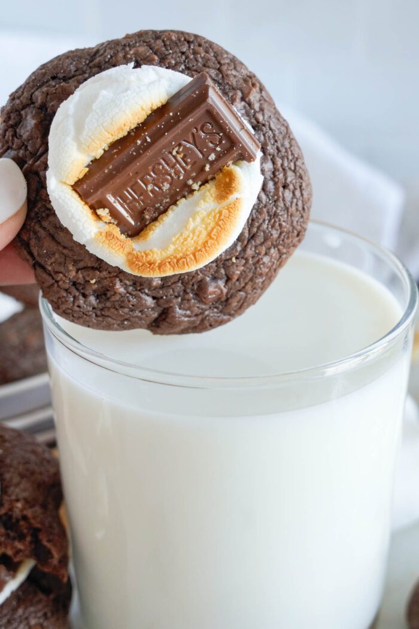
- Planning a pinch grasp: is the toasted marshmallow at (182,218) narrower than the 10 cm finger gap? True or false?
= true
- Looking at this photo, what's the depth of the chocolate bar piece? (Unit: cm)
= 21.8
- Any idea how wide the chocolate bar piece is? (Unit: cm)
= 1.6
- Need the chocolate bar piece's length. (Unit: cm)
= 3.4
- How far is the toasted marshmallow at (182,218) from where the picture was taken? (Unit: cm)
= 22.2
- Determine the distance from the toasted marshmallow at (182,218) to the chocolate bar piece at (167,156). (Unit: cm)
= 1.3
